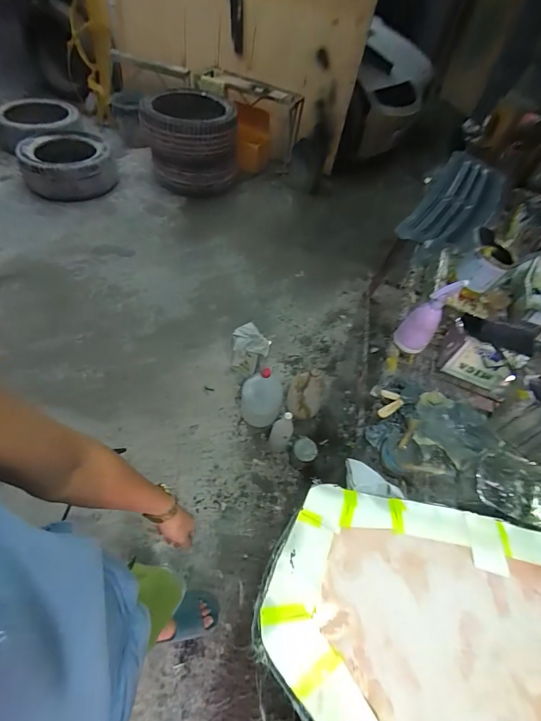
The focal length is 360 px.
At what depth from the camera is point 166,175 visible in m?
2.353

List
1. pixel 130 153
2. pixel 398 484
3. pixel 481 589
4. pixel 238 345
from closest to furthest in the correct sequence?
pixel 481 589, pixel 398 484, pixel 238 345, pixel 130 153

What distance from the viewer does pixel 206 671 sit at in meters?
1.056

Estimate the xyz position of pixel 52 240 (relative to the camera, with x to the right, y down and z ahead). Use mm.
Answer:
(-1244, -685, 2031)

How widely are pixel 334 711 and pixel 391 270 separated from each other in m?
1.924

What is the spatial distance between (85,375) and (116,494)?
48.70 inches

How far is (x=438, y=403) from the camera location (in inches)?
33.17

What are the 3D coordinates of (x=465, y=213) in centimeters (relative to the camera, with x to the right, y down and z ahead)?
(71.0, -53.8, 129.6)

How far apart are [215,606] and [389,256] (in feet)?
5.910

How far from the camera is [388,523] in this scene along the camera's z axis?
508 mm

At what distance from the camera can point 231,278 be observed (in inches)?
79.44

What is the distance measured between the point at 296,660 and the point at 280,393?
1.270 metres

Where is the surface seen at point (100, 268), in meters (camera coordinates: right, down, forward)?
(-0.925, -0.502, 1.930)

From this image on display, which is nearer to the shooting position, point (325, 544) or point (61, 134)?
point (325, 544)

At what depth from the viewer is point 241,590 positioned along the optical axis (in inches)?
46.63

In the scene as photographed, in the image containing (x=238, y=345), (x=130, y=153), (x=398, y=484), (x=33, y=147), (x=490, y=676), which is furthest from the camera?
(x=130, y=153)

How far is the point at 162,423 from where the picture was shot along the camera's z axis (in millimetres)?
1506

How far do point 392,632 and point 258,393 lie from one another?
104.6cm

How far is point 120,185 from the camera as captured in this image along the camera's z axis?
2.254m

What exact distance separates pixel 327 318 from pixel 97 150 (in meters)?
1.757

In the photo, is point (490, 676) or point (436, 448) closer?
point (490, 676)

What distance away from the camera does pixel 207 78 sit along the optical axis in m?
2.179

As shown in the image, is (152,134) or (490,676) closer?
(490,676)
